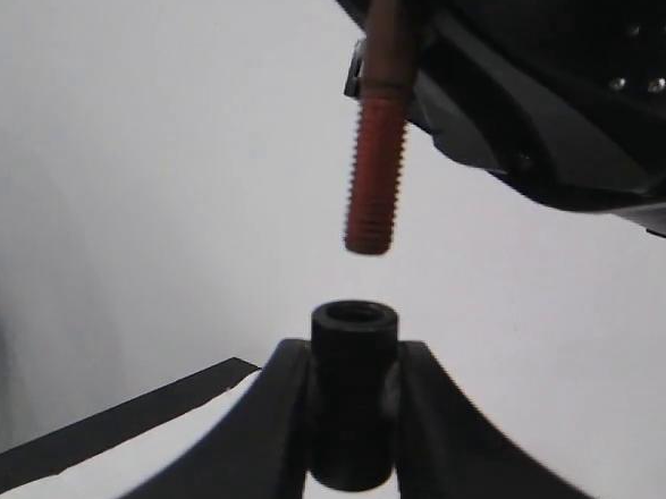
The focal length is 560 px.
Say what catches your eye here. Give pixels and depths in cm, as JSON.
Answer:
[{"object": "rusty bolt", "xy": [377, 186], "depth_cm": 8.1}, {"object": "black sleeve", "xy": [353, 373], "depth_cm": 10.2}]

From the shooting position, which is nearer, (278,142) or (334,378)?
(334,378)

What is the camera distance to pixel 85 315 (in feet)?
3.578

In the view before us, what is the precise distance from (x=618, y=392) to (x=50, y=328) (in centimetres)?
103.3

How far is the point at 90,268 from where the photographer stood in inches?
41.54

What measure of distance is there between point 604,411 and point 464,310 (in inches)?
7.53

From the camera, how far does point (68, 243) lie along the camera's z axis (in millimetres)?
1072

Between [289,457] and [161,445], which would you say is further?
[161,445]

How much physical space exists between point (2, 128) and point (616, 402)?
1156mm

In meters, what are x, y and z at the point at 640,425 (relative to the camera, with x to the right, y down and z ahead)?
(0.348, 0.199, 0.644)

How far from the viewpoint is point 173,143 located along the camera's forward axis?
887mm

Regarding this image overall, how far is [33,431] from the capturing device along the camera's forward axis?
126.8 centimetres

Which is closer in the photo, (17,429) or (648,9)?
(648,9)

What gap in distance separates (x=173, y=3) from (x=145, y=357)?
0.601 metres

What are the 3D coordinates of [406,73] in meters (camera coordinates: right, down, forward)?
(0.011, -0.026, 0.080)

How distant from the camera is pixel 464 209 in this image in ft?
2.242

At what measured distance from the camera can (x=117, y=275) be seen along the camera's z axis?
1.019m

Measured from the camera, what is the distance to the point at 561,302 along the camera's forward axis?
655mm
